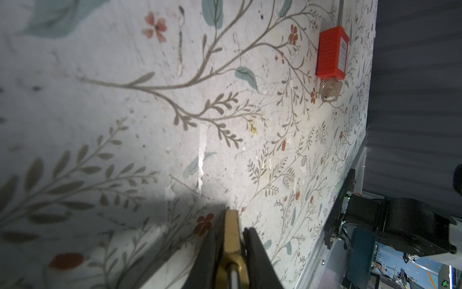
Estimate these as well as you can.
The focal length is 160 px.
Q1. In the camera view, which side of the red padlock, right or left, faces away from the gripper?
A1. Right

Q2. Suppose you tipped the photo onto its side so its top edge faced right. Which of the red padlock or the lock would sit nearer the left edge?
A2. The lock

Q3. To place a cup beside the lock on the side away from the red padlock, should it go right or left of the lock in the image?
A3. Left

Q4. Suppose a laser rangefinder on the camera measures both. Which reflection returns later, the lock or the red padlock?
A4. The red padlock

